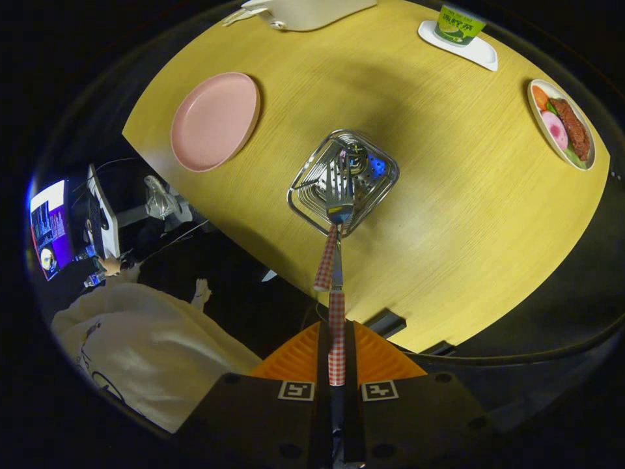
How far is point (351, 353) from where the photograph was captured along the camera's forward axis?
0.312ft

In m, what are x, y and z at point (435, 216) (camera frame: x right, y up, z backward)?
(0.168, 0.030, -0.260)

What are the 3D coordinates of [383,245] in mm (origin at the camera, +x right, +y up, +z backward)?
(102, -18, -297)

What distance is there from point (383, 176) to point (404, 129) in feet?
0.296

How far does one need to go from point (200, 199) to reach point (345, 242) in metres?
0.287

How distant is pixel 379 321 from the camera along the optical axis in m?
0.341

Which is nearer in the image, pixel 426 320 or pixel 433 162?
pixel 433 162

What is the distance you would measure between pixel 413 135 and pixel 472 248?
0.208m

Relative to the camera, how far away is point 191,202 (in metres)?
0.379

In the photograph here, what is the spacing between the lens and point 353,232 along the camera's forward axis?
304mm

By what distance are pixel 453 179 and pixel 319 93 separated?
0.238 meters

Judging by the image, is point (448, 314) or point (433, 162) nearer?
point (433, 162)

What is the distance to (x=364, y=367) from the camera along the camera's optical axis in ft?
0.262

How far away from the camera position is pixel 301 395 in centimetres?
5.6

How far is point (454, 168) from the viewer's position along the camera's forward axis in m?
0.229

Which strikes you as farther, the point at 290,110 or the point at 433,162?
the point at 290,110

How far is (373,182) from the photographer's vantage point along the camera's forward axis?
24.2 cm
